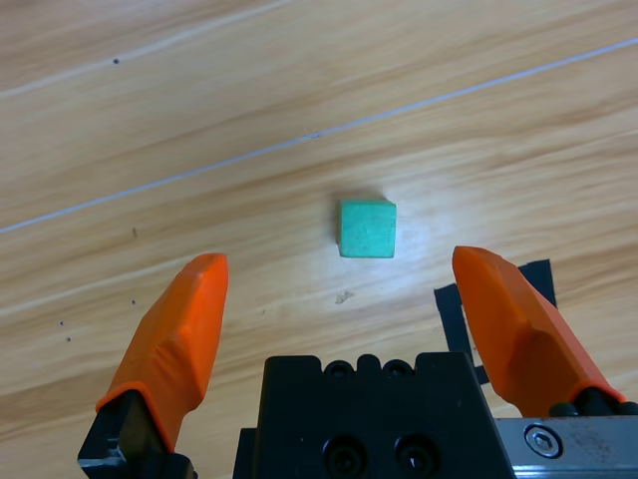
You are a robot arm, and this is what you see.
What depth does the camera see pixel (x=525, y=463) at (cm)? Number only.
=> 6.7
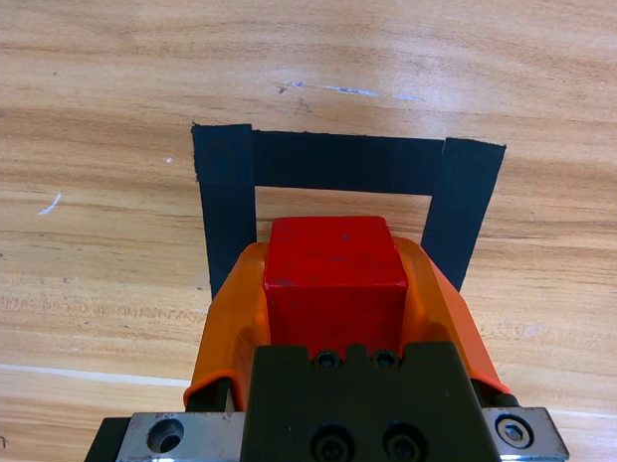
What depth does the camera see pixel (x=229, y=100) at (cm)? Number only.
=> 12.4
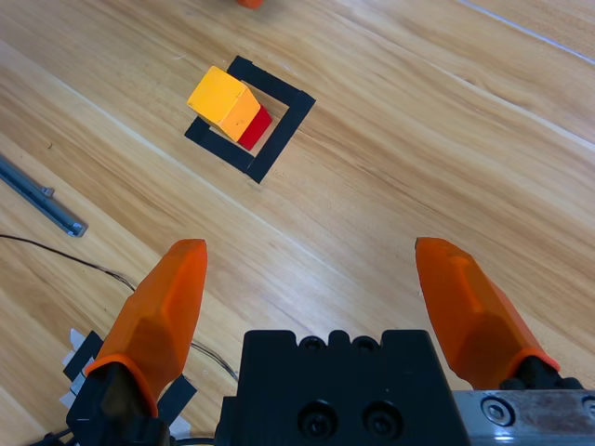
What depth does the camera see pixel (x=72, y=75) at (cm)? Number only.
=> 42.3
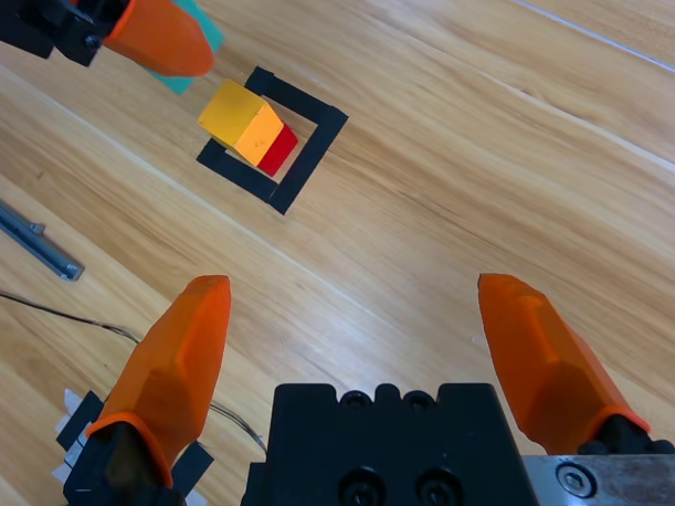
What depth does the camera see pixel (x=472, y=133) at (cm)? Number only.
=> 35.6
